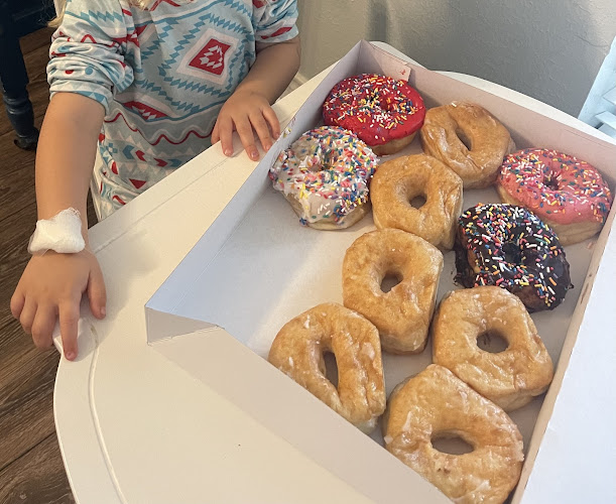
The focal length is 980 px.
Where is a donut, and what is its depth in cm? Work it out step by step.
Position in the image: (349, 361)
Edges: (295, 317), (382, 413)
Span in pixels = √((382 - 295)² + (413 - 317)²) = 130 px
Real span ≈ 8.5 cm
Depth = focal length · real span / span in pixels = 980 · 8.5 / 130 = 64.1 cm
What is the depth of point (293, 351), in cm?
64.3
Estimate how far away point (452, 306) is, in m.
0.676
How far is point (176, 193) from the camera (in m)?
0.714
